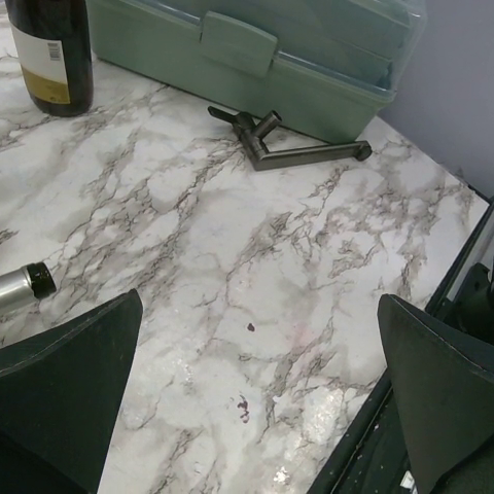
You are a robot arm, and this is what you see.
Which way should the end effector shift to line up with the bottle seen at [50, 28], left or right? Left, that's it.
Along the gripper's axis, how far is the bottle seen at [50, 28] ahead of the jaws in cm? About 35.3 cm.
